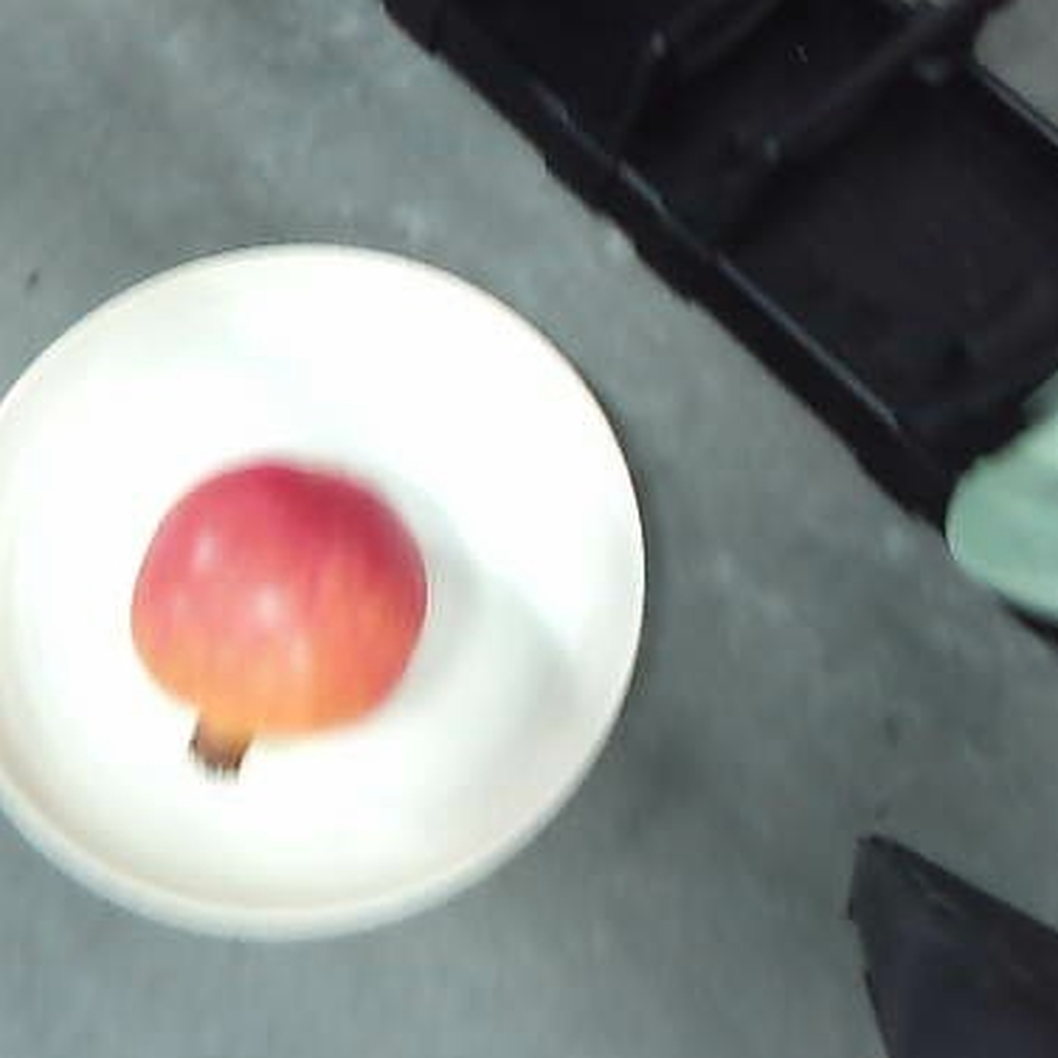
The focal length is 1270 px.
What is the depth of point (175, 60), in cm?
43.8
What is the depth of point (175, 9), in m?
0.443
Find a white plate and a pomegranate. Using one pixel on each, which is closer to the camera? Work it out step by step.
White plate: pixel (527, 445), depth: about 38.3 cm
Pomegranate: pixel (282, 603), depth: about 30.7 cm
Compare the depths: 30.7 < 38.3
Closer to the camera: pomegranate
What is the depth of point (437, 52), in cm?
43.1
